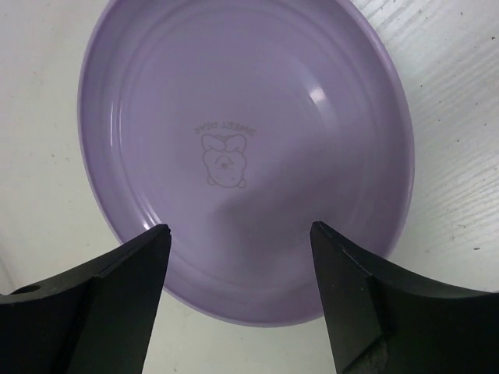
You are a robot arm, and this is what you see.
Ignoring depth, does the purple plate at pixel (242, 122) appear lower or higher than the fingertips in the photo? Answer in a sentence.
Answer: In the photo, the purple plate at pixel (242, 122) appears higher than the fingertips.
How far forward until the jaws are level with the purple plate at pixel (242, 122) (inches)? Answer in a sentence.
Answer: The approach depth from the fingertips to the purple plate at pixel (242, 122) is about 2.2 inches.
